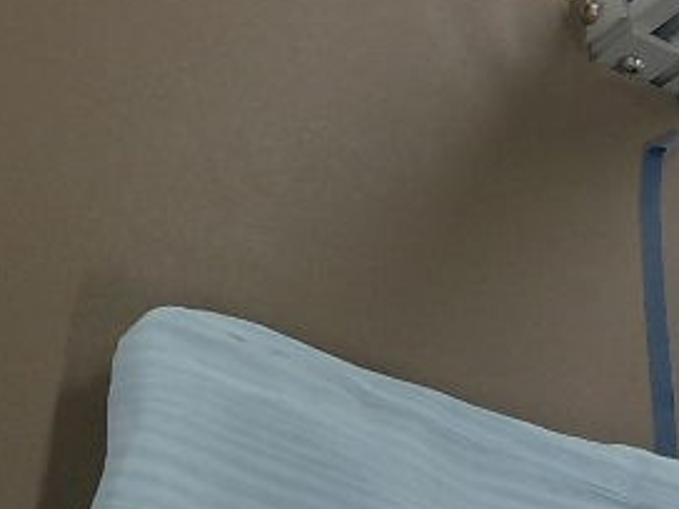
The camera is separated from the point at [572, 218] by 43.5 cm.
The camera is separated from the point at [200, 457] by 31.2 cm.
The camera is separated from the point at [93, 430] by 30.8 cm.
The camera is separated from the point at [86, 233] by 32.9 cm.
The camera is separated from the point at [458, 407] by 36.0 cm.
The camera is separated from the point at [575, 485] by 37.7 cm.
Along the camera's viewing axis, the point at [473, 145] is 42.4 cm out.
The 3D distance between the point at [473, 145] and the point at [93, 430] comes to 18.4 cm.
